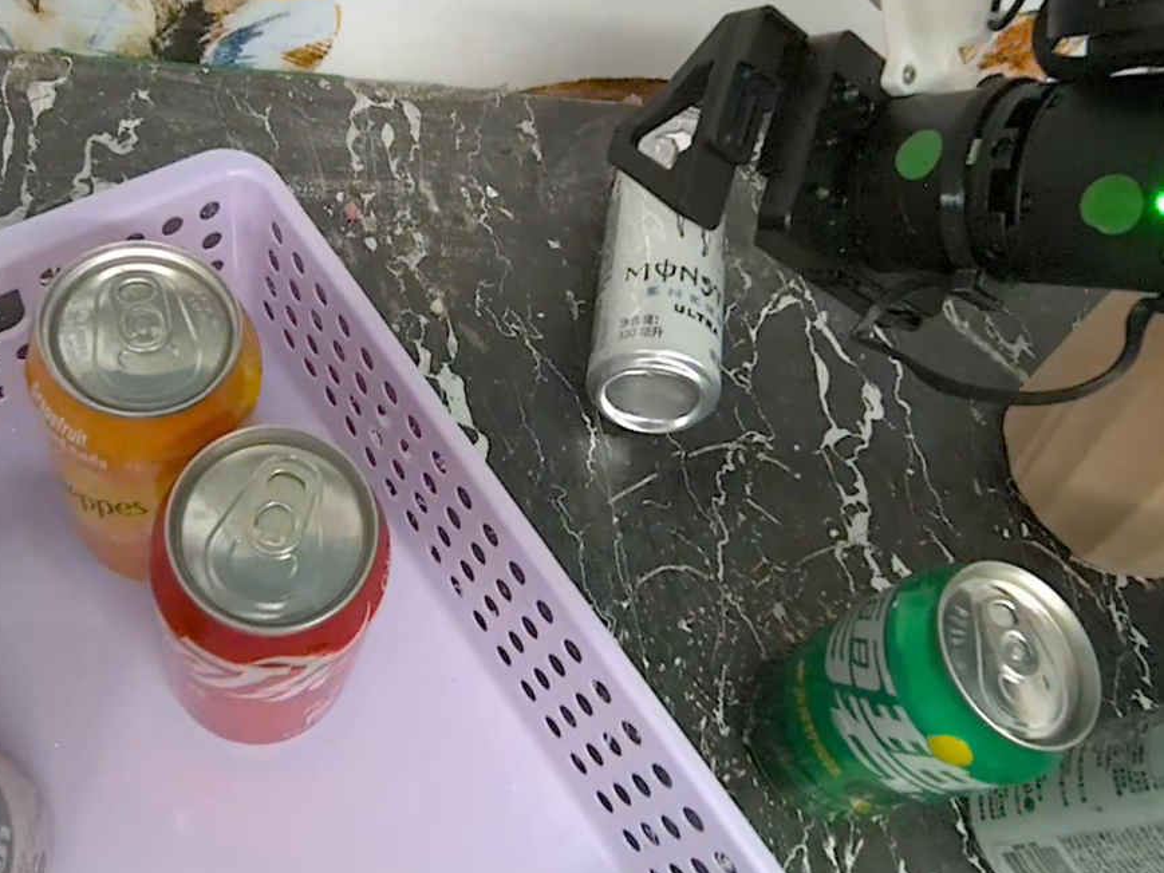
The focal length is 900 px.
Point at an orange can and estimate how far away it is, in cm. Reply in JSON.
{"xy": [143, 367], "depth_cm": 24.7}
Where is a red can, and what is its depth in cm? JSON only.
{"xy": [268, 563], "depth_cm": 23.2}
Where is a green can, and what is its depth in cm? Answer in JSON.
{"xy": [938, 696], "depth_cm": 26.6}
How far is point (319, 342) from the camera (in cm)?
34.5
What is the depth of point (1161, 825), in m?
0.289
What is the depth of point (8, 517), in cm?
33.0
